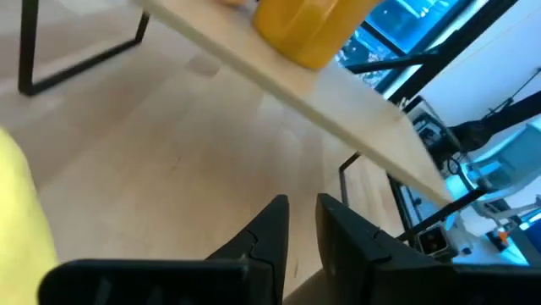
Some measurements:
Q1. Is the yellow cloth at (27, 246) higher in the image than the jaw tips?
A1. no

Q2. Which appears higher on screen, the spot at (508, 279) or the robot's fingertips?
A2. the robot's fingertips

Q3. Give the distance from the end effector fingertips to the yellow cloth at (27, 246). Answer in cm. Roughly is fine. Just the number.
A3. 16

